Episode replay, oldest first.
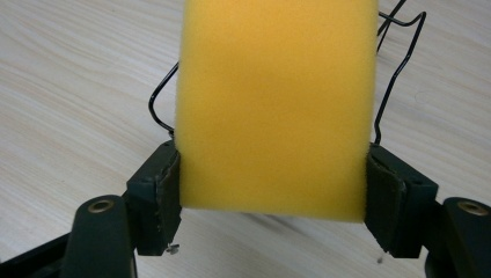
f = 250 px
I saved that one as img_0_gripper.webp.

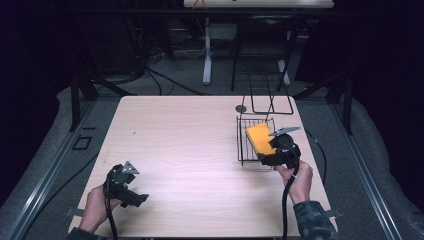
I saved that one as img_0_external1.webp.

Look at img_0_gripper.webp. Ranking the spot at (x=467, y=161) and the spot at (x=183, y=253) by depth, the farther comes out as the spot at (x=467, y=161).
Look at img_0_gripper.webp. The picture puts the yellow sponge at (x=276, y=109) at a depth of 3.2 inches.
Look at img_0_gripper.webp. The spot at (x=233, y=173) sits 3.3 inches from the camera.
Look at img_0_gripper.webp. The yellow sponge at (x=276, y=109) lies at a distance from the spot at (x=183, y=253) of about 6.0 inches.
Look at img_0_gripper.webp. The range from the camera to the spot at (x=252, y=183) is 3.3 inches.
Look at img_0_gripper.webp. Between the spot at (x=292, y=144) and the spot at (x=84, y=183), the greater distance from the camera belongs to the spot at (x=84, y=183).
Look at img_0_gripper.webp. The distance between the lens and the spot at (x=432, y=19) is 11.1 inches.
